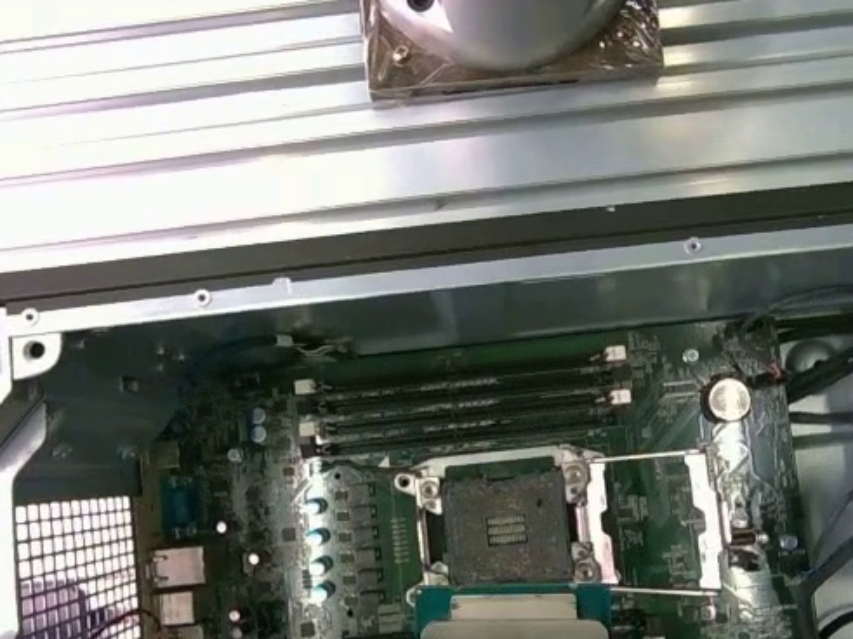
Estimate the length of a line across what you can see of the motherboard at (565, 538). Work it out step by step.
True span ≈ 30.1 cm
Opposite edges: (151, 556), (799, 529)
Span in pixels = √((799 - 151)² + (556 - 529)²) = 649 px
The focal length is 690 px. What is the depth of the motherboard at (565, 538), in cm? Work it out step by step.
Depth = focal length · true span / span in pixels = 690 · 30.1 / 649 = 32.0 cm
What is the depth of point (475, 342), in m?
0.34
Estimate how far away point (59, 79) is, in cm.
38.0
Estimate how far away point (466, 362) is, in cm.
33.9
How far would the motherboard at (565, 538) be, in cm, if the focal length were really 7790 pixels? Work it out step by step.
Depth = focal length · true span / span in pixels = 7790 · 30.1 / 649 = 361.3 cm
